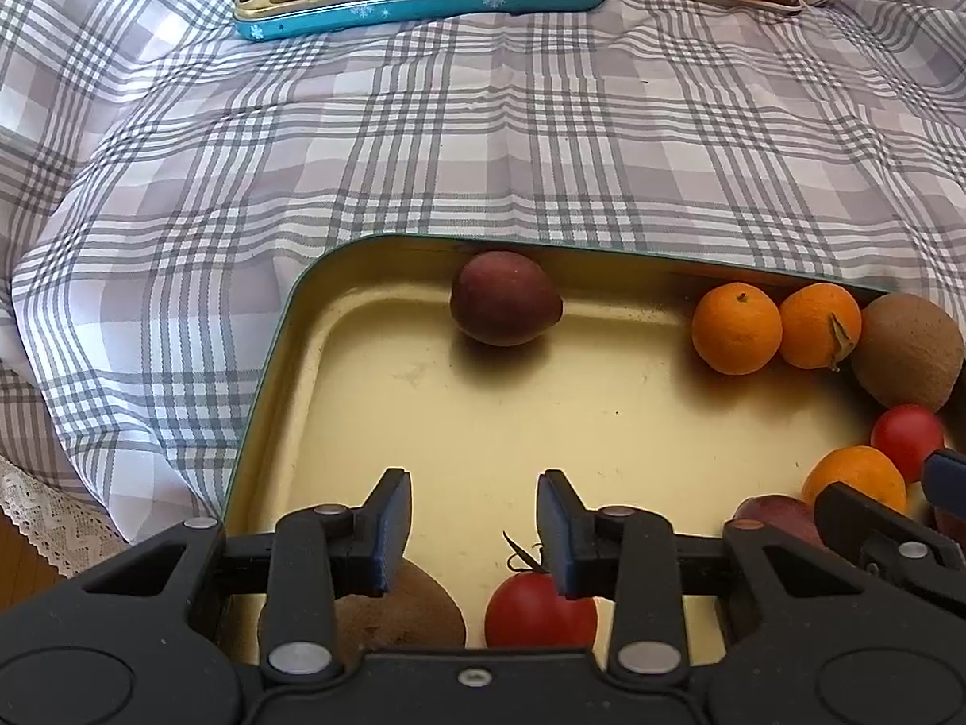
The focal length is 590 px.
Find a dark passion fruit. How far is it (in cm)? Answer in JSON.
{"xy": [506, 298], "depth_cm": 22.2}
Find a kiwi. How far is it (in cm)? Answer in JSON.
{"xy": [908, 352], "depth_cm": 20.9}
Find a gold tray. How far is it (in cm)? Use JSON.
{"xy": [313, 337], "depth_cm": 23.6}
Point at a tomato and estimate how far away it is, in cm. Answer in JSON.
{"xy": [908, 432], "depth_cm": 19.6}
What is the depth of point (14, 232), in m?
0.312
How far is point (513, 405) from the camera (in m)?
0.231
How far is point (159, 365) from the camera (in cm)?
24.5
